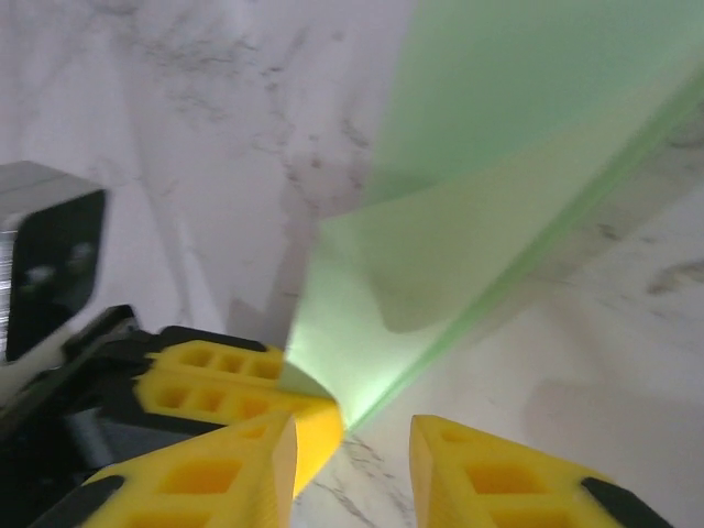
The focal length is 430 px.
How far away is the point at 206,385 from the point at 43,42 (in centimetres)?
49.7

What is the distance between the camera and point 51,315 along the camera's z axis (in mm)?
126

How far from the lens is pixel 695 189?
0.08 metres

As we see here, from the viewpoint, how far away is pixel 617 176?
93mm

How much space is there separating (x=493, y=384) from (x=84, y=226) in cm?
12.5

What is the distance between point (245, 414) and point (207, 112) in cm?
15.2

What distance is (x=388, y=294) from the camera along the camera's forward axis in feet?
0.45

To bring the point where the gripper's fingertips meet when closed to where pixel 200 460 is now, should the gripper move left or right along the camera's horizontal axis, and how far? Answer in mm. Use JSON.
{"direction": "left", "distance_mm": 25}

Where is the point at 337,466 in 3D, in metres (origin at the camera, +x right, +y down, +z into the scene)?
(-0.005, 0.072, 0.155)

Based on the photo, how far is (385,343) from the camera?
0.14 m

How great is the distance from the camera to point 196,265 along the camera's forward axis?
22.4 cm

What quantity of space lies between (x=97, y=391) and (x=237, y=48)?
15.3 cm

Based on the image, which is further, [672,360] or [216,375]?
[216,375]

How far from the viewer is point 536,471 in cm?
6.6

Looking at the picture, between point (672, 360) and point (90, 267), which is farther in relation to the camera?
point (90, 267)

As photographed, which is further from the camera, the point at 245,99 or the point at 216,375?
the point at 245,99

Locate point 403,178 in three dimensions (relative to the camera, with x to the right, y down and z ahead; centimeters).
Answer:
(1.6, -2.7, 13.2)

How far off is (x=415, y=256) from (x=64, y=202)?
98 millimetres

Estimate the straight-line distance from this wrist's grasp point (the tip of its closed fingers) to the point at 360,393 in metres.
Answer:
0.05

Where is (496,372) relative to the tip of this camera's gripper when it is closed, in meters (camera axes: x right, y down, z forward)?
(0.037, -0.009, 0.020)

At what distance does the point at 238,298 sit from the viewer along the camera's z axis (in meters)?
0.20

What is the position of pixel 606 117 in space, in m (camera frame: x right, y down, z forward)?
(0.056, -0.033, 0.094)

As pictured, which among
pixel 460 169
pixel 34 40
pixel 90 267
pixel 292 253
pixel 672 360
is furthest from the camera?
pixel 34 40

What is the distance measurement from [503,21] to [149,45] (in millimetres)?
234

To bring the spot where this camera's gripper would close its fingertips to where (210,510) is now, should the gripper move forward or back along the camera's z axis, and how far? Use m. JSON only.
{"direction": "back", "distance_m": 0.036}

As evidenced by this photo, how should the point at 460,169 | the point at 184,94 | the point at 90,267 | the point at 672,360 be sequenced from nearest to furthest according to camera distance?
the point at 672,360, the point at 460,169, the point at 90,267, the point at 184,94

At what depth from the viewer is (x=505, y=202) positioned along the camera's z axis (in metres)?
0.11
